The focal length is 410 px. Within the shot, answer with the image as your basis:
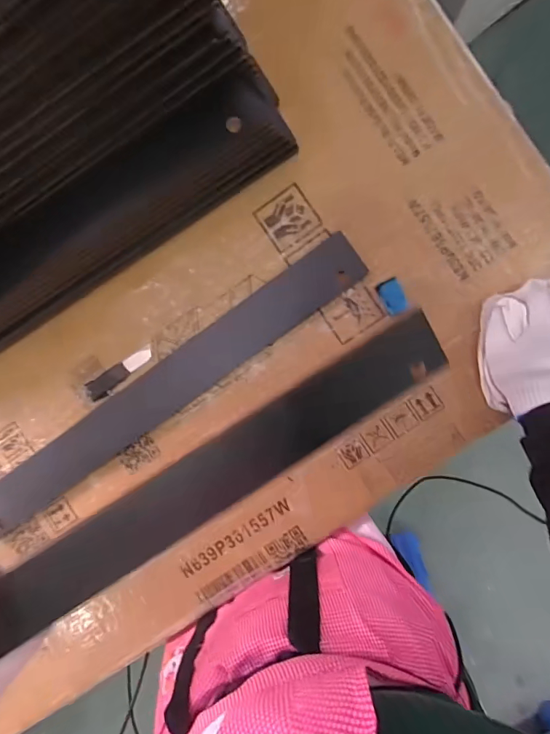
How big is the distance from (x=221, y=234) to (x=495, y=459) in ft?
2.835

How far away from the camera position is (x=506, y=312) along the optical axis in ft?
1.451

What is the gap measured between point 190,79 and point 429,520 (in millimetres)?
1346

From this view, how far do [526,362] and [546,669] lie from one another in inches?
47.83

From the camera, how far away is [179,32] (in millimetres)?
353

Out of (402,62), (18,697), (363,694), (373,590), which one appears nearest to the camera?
(363,694)

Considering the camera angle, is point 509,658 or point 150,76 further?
point 509,658

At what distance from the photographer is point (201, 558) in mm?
526

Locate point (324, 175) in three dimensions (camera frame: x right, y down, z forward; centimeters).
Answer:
(5.9, -23.1, 49.7)

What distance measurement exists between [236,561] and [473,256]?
1.558ft

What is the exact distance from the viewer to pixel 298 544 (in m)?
0.516

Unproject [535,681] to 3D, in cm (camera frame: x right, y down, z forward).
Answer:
(74.9, 90.3, 118.4)

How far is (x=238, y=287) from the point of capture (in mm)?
512

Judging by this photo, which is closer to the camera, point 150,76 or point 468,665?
point 150,76

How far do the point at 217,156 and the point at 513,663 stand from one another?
5.084 feet

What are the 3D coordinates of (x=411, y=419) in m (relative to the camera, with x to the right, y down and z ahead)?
(0.166, 0.063, 0.501)

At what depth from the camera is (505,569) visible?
117.9cm

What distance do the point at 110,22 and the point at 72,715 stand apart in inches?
78.73

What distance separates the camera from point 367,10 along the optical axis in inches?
18.26

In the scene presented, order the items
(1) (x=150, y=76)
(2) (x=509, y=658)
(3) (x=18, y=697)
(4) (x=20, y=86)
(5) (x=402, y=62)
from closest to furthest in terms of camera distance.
(4) (x=20, y=86) < (1) (x=150, y=76) < (5) (x=402, y=62) < (3) (x=18, y=697) < (2) (x=509, y=658)

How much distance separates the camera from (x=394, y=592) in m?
0.426

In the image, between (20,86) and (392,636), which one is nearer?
(20,86)

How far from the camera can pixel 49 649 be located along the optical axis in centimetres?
54.3
